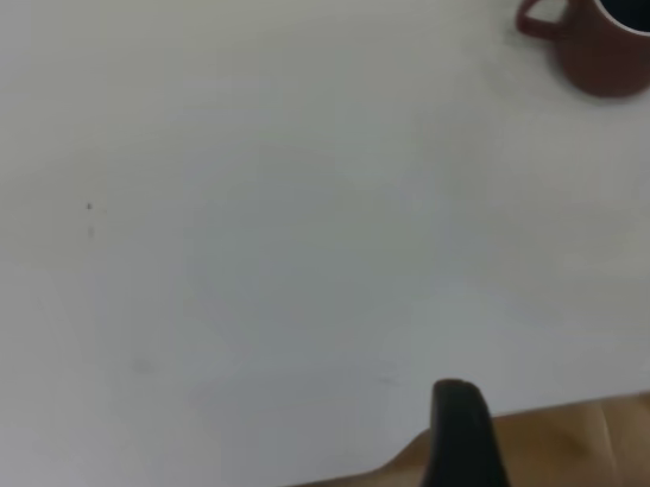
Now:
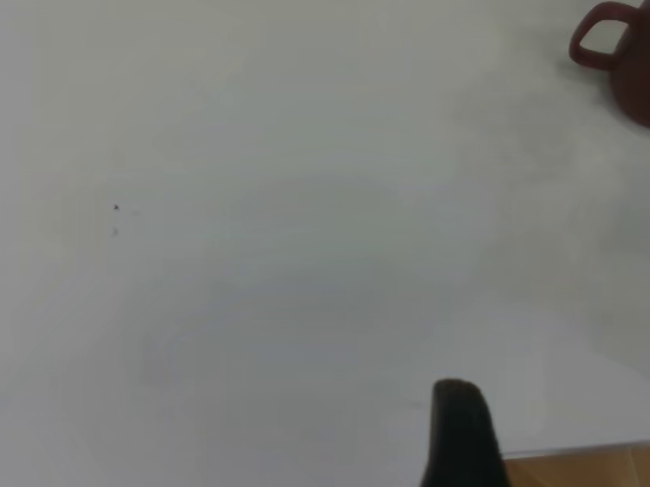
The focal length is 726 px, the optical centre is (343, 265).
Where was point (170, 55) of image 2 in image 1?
[120, 36]
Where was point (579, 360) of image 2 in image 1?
[525, 329]
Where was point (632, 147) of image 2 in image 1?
[575, 117]
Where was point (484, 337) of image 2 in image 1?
[440, 314]
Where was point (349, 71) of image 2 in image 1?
[302, 47]
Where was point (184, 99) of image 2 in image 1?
[139, 85]
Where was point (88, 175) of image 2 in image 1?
[53, 171]
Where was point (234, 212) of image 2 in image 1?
[200, 203]
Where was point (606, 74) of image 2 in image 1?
[551, 43]
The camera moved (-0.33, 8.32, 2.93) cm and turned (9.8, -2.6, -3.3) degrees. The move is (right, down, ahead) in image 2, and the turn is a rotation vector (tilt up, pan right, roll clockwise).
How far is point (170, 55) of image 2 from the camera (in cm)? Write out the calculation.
Match in image 1: (120, 36)
Lens distortion: small
With the camera's turn undone = (120, 36) rotated by (-9.8, 2.6, 3.3) degrees = (173, 158)
Shift in y = 158 - 55 = 103 px
Pixels from centre = 158 - 265 = -107 px
Depth = (focal length * move down - pixels from centre * move ahead) / shift = (726 * 8.32 - (-107) * 2.93) / 103 = (6040.32 - (-313.51)) / 103 = 6353.83 / 103 = 61.7 cm
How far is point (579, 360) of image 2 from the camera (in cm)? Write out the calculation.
Match in image 1: (525, 329)
Lens distortion: small
With the camera's turn undone = (525, 329) rotated by (-9.8, 2.6, 3.3) degrees = (559, 471)
Shift in y = 471 - 360 = 111 px
Pixels from centre = 471 - 265 = 206 px
Depth = (focal length * move down - pixels from centre * move ahead) / shift = (726 * 8.32 - 206 * 2.93) / 111 = (6040.32 - 603.58) / 111 = 5436.74 / 111 = 49.0 cm
